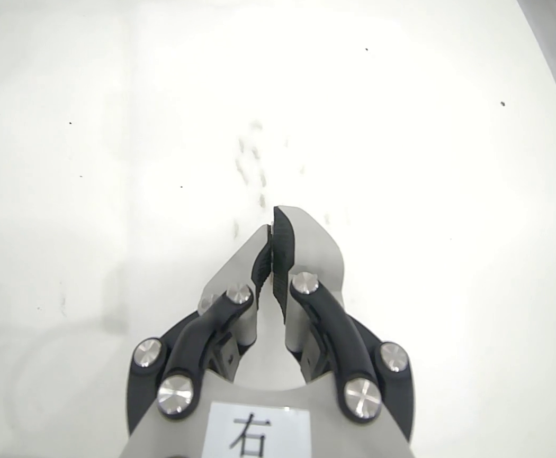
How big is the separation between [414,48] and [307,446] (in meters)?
0.255

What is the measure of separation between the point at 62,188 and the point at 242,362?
139mm

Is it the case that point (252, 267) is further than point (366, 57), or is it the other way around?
point (366, 57)

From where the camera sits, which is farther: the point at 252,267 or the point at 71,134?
the point at 71,134

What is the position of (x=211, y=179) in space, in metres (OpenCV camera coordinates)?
(-0.038, -0.029, 0.146)

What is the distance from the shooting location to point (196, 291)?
134 mm

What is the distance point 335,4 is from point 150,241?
220 millimetres

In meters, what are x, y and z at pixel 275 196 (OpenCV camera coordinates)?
(0.000, -0.019, 0.151)

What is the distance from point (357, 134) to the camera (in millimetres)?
170

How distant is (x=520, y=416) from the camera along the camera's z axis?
0.525 feet

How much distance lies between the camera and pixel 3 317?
11.5 cm

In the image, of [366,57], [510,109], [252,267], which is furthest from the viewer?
[510,109]

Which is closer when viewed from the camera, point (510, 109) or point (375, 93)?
point (375, 93)

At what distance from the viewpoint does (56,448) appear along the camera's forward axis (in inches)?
4.28

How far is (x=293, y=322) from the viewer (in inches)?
3.54

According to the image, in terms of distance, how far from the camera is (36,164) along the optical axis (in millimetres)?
131

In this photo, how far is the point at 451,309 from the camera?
162mm

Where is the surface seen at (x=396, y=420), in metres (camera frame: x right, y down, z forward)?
(0.028, 0.045, 0.060)

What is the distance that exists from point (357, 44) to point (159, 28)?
0.463 feet

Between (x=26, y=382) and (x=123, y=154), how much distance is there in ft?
0.433

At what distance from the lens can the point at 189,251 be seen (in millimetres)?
137

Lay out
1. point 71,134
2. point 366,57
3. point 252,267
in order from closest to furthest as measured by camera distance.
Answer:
point 252,267 → point 71,134 → point 366,57

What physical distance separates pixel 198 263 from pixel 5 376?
117mm
